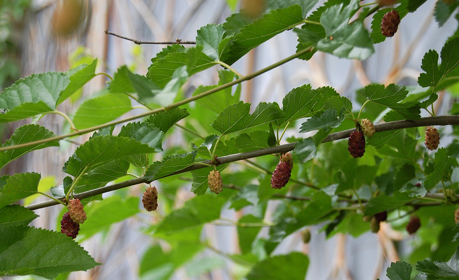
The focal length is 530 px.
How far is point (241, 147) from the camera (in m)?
0.314
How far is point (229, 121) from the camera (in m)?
0.307
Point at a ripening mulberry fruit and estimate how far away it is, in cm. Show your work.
Pixel: (282, 172)
Endpoints: (275, 188), (289, 153)
Apparent span = √((289 - 275)² + (188 - 153)²) = 38 px
True span ≈ 2.2 cm
Depth = focal length · true span / apparent span = 530 · 2.2 / 38 = 30.7 cm
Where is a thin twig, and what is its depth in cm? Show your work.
Pixel: (151, 43)
Endpoints: (104, 31), (195, 44)
Apparent span = √((195 - 104)² + (44 - 31)²) = 92 px
True span ≈ 5.5 cm
Depth = focal length · true span / apparent span = 530 · 5.5 / 92 = 31.7 cm
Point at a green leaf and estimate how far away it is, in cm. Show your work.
Pixel: (103, 153)
Endpoints: (64, 165), (147, 145)
Apparent span = √((147 - 64)² + (165 - 145)²) = 85 px
True span ≈ 4.6 cm
Depth = focal length · true span / apparent span = 530 · 4.6 / 85 = 28.7 cm
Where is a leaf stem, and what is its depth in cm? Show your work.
Pixel: (51, 198)
Endpoints: (36, 191), (66, 205)
Apparent span = √((66 - 36)² + (205 - 191)²) = 33 px
True span ≈ 1.9 cm
Depth = focal length · true span / apparent span = 530 · 1.9 / 33 = 30.5 cm
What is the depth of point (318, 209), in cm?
42.2
